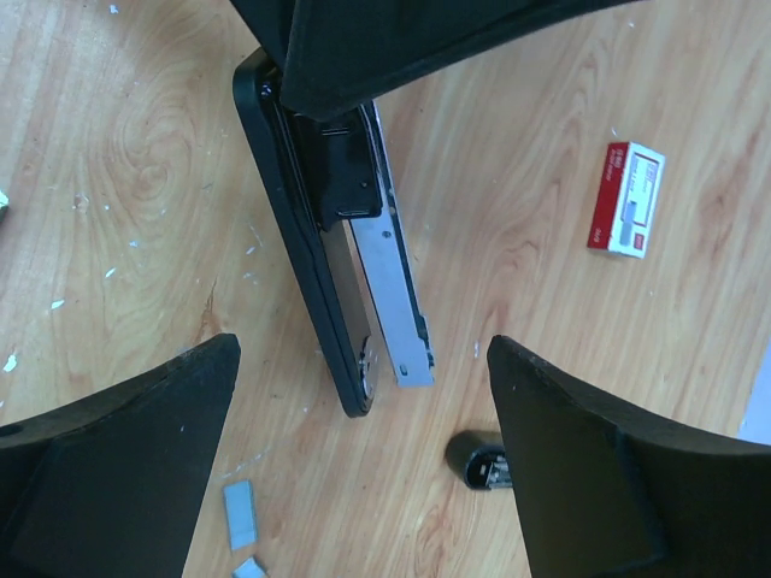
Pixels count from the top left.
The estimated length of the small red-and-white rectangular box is 0.068m.
